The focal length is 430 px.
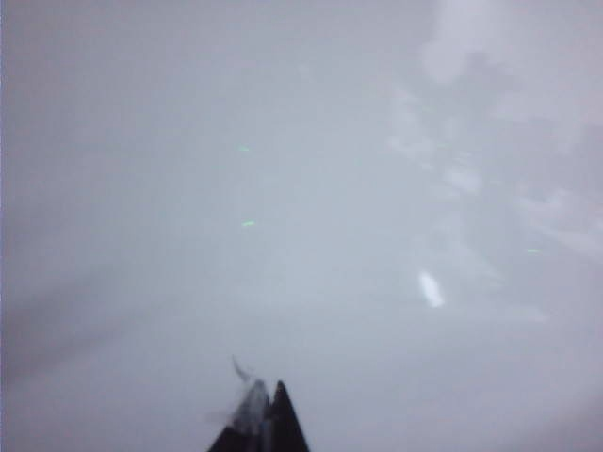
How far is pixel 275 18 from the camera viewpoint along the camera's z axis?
32.0 centimetres

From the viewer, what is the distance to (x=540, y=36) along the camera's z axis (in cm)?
29.5

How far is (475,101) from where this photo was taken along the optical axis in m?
0.307

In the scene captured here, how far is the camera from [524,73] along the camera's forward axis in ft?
0.989

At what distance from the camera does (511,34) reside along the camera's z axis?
29.6cm

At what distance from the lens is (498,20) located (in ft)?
0.975

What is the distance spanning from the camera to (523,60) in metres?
0.299
